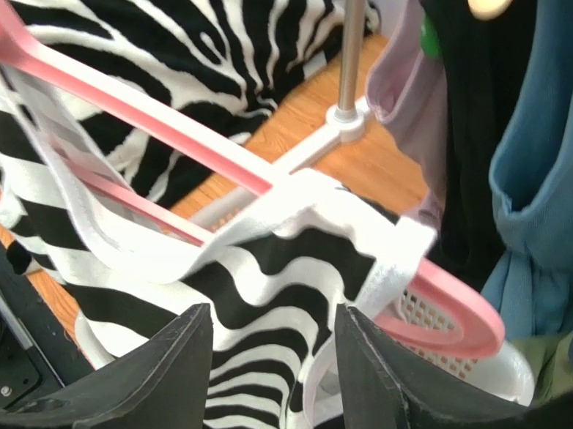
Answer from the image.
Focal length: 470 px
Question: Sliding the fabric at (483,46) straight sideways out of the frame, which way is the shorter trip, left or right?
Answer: right

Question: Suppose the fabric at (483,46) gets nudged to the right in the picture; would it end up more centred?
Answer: no

